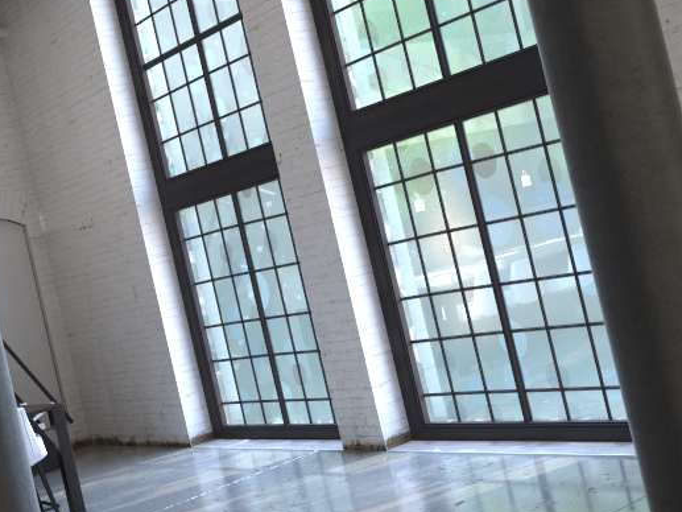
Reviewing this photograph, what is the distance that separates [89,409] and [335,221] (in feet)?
17.5

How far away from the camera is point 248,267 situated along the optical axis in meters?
10.4

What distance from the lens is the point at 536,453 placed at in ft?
24.7

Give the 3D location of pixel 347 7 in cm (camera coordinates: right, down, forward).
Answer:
(5, -185, 859)

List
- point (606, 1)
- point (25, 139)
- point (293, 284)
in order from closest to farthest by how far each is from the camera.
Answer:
point (606, 1), point (293, 284), point (25, 139)

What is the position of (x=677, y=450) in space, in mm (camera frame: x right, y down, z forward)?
(1373, 792, 4783)

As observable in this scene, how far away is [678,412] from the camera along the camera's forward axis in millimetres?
4761

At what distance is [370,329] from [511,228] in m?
1.59

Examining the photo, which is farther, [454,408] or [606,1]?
[454,408]

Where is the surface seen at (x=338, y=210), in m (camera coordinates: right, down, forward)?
(-0.02, -0.34, 8.77)

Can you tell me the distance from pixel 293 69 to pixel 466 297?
216 centimetres

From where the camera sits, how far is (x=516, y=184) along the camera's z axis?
24.9 feet

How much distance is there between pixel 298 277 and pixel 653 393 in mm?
5287

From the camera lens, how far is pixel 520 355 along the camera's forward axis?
311 inches

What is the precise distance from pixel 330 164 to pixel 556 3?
4.14 meters

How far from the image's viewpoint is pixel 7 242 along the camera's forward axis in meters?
12.9

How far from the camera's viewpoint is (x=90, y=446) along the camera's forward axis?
12953 millimetres

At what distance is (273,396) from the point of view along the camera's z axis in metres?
10.5

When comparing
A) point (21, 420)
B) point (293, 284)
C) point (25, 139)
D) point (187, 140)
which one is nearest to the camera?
point (21, 420)

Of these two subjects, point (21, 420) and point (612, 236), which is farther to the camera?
point (21, 420)

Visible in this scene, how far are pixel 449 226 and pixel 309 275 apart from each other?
4.61ft

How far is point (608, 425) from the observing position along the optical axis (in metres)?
7.32

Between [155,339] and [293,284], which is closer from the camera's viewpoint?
[293,284]
